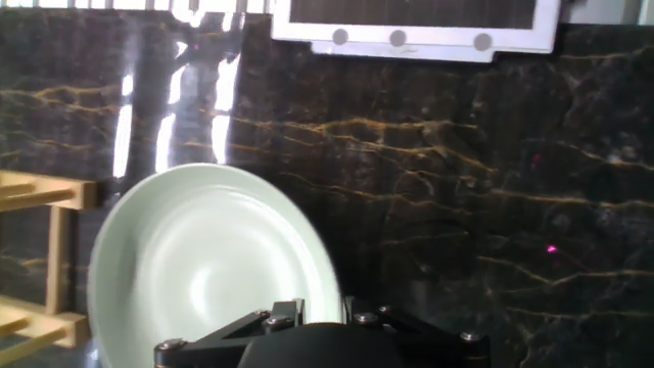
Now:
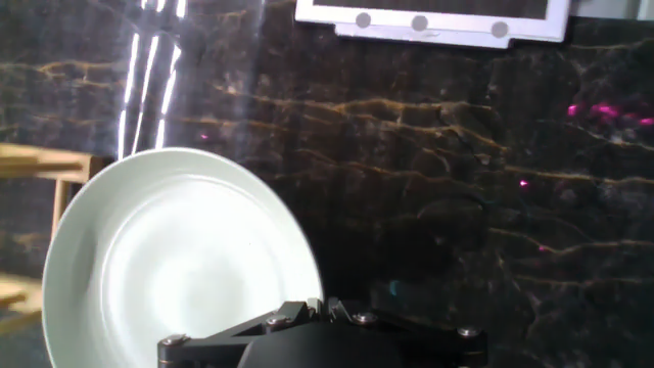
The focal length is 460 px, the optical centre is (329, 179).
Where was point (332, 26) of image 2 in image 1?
[309, 43]
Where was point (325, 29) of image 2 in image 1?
[302, 47]
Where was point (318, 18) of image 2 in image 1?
[294, 36]
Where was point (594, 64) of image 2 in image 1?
[588, 76]
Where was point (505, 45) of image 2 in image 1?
[489, 59]
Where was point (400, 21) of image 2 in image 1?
[377, 37]
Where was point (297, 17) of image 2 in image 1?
[274, 36]
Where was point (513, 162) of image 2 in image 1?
[501, 184]
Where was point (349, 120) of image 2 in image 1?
[330, 141]
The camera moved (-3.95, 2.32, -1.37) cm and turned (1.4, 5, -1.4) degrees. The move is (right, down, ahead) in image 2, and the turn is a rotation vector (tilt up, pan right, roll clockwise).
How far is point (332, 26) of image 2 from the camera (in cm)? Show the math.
Same point in image 1: (309, 43)
Lens distortion: small
Corrected for the turn = (309, 43) rotated by (-1.4, -5, 1.4) degrees = (272, 53)
Parallax in x = 272 − 332 = -60 px
Pixels from centre = 272 − 329 = -57 px
Depth = (focal length × move right − pixels from centre × move ahead) / parallax = (460 × (-3.95) − (-57) × (-1.37)) / (-60) = (-1817 − 78.09) / (-60) = -1895.09 / (-60) = 31.6 cm
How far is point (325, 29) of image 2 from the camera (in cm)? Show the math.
Same point in image 1: (302, 47)
Lens distortion: small
Corrected for the turn = (302, 47) rotated by (-1.4, -5, 1.4) degrees = (265, 57)
Parallax in x = 265 − 325 = -60 px
Pixels from centre = 265 − 329 = -64 px
Depth = (focal length × move right − pixels from centre × move ahead) / parallax = (460 × (-3.95) − (-64) × (-1.37)) / (-60) = (-1817 − 87.68) / (-60) = -1904.68 / (-60) = 31.7 cm
